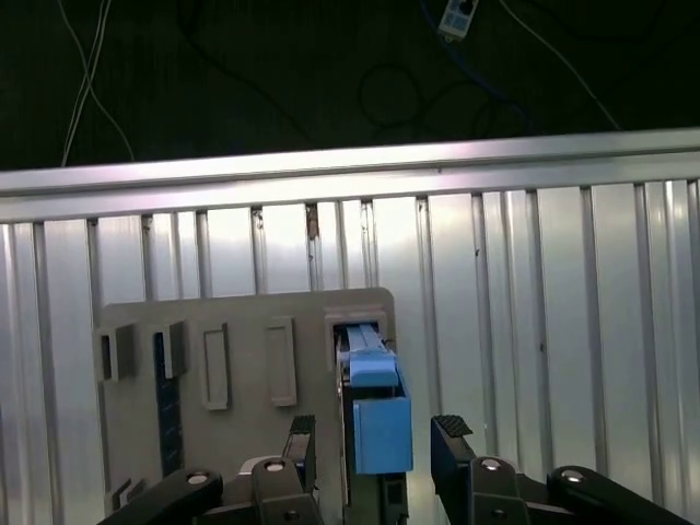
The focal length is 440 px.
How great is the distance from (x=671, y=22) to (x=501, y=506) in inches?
60.57

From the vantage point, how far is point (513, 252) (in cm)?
31.4

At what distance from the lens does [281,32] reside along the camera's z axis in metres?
1.144

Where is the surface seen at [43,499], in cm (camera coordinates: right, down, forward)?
(-22.1, 16.8, 31.2)

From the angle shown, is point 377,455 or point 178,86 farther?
point 178,86

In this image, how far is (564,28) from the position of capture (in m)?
1.152

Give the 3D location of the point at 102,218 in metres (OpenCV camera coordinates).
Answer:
(-0.177, -0.035, 0.312)

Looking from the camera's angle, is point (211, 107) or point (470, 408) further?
point (211, 107)

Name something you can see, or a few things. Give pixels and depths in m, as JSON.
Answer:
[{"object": "disk", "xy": [377, 383], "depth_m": 0.151}]

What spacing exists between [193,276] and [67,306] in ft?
0.310

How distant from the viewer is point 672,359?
0.313 m

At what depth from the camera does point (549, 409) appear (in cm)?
31.3

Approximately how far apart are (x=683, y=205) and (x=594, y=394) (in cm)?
15.3

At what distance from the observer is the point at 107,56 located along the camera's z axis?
45.13 inches

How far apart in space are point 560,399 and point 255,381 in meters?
0.220

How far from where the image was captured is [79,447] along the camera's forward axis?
31.2 cm

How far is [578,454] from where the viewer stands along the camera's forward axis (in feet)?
1.024

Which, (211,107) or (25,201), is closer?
(25,201)
